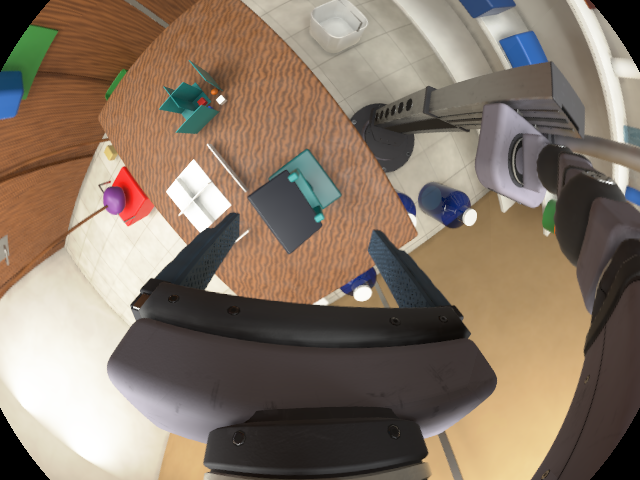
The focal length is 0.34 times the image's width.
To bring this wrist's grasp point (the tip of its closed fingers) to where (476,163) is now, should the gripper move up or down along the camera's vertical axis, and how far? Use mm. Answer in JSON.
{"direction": "up", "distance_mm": 169}

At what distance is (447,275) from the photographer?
125.8 centimetres

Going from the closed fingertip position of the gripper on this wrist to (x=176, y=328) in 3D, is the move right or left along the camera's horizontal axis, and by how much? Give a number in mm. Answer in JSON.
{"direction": "left", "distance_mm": 31}

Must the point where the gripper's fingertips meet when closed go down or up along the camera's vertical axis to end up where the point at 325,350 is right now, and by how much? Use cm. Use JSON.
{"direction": "down", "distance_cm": 4.0}

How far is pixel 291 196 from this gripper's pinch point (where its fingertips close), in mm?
281

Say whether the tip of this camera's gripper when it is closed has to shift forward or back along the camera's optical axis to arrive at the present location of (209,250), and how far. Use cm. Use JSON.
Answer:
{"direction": "back", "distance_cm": 8.1}

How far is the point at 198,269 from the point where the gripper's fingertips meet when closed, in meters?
0.115

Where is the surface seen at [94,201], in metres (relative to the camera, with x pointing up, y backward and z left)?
(0.373, -1.271, 2.185)

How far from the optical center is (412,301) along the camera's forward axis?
0.122m

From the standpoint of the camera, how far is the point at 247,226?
68.1 cm

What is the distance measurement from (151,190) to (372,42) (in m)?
1.576

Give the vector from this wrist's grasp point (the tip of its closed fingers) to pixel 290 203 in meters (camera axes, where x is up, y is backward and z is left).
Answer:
(0.073, -0.263, 0.051)

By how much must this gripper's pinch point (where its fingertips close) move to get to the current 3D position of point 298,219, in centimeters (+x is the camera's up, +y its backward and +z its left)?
(3.8, -27.6, 3.5)

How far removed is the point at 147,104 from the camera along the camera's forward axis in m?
0.472

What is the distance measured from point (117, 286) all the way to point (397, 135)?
9.937 feet

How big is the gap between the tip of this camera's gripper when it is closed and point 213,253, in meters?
0.095

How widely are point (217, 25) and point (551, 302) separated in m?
1.792

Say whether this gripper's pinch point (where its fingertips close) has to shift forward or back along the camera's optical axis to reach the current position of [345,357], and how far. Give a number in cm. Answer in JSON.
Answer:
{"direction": "back", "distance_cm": 15.1}

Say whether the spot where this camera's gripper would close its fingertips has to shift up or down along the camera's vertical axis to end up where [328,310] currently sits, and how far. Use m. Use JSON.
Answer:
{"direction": "down", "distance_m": 0.033}

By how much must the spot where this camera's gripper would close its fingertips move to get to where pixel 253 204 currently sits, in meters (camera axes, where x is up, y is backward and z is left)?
(0.066, -0.224, 0.124)
